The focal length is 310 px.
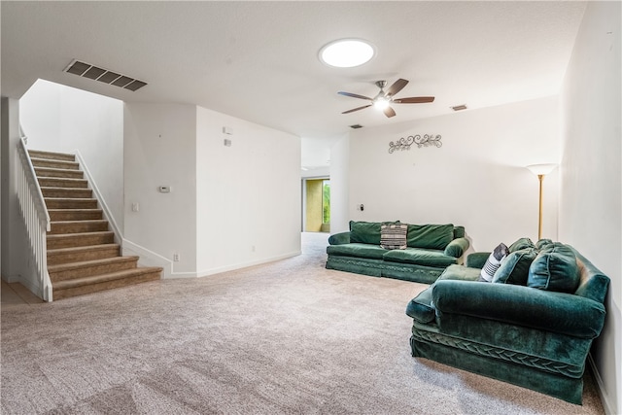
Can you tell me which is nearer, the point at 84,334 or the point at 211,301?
the point at 84,334

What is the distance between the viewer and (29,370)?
204 centimetres

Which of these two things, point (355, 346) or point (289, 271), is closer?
point (355, 346)

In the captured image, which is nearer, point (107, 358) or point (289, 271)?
point (107, 358)

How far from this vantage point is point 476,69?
11.2 feet

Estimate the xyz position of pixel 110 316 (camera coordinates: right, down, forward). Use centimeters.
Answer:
(-197, 107, 304)

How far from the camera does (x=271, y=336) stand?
8.40ft

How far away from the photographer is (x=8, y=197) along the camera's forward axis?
4.38 meters

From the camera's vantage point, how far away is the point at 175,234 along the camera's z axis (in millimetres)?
4684

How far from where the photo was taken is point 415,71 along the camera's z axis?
3.45 metres

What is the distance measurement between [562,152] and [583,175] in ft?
5.82

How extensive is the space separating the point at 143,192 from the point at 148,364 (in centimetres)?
315

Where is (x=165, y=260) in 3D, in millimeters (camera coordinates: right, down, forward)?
(-2192, 806, 4668)

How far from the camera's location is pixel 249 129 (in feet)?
18.4

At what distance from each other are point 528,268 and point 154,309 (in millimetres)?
3373

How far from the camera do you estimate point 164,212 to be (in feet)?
15.3

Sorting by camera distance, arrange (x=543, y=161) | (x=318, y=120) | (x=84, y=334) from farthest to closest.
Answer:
(x=318, y=120), (x=543, y=161), (x=84, y=334)

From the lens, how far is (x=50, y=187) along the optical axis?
520cm

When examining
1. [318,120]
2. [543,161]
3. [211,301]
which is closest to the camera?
[211,301]

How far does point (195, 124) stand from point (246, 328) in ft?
10.7

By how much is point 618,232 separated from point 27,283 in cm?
589

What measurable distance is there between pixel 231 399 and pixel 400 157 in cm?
484

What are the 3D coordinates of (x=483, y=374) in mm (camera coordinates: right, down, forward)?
(1098, 1064, 1970)
